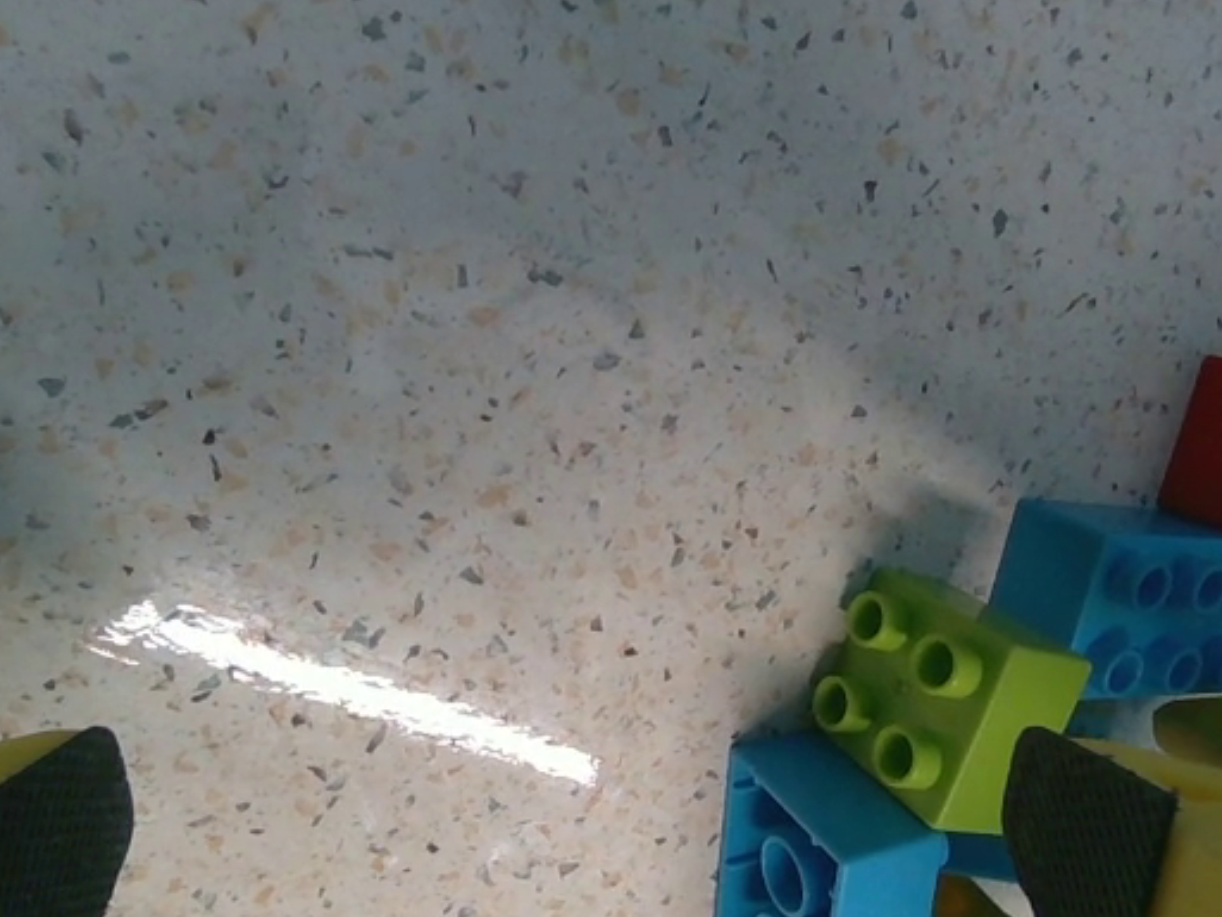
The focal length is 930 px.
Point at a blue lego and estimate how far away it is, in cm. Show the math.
Pixel: (827, 861)
Opposite edges: (721, 868), (934, 889)
Apparent size = √((934 − 721)² + (889 − 868)²) = 214 px
True size ≈ 3.7 cm
Depth = focal length × true size / apparent size = 930 × 3.7 / 214 = 16.1 cm
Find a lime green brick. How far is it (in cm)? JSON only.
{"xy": [932, 687], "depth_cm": 14.2}
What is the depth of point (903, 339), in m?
0.15
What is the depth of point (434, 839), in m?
0.14
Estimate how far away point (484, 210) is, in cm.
12.2
